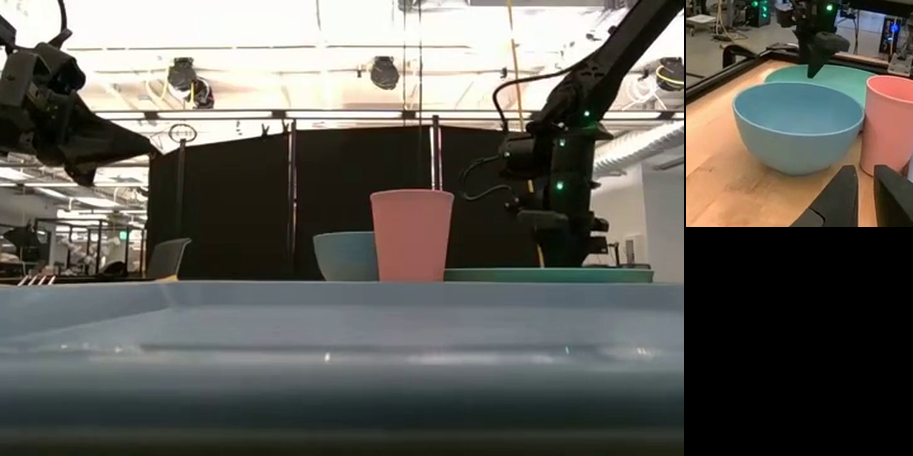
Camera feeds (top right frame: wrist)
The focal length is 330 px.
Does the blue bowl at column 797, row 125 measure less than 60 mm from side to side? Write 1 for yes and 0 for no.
0

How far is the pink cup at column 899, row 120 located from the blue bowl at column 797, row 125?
149 mm

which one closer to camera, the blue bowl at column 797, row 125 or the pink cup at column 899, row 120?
the pink cup

